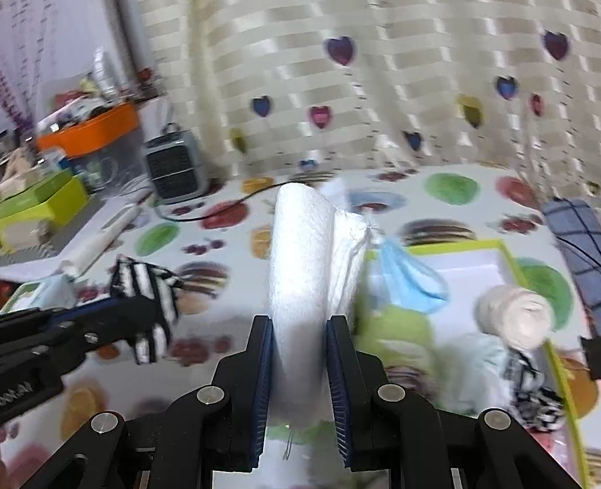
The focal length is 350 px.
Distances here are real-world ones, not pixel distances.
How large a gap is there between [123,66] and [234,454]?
0.989m

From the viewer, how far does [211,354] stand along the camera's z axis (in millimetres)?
325

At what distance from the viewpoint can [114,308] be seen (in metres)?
0.146

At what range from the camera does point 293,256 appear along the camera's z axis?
0.128 m

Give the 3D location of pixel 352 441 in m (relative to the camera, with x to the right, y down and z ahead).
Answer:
(0.012, 0.043, 0.067)

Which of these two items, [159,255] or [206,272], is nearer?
[206,272]

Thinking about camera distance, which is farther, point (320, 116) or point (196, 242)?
point (320, 116)

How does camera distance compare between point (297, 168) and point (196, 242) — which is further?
point (297, 168)

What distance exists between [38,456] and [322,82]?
75.8cm

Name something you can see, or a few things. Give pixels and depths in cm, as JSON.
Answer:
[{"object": "tray", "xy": [468, 250], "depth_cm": 33.6}, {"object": "white roll", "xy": [301, 256], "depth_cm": 12.8}]

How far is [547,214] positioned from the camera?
60.7 centimetres

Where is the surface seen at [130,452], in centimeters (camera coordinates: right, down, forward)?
(-3.8, 4.7, 6.2)

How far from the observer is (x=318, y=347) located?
0.116m

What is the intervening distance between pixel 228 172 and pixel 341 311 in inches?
27.65

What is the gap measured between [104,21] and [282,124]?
59.6cm

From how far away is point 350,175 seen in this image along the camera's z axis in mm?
598

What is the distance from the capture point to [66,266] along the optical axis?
0.488 m

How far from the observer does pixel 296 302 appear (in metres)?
0.118
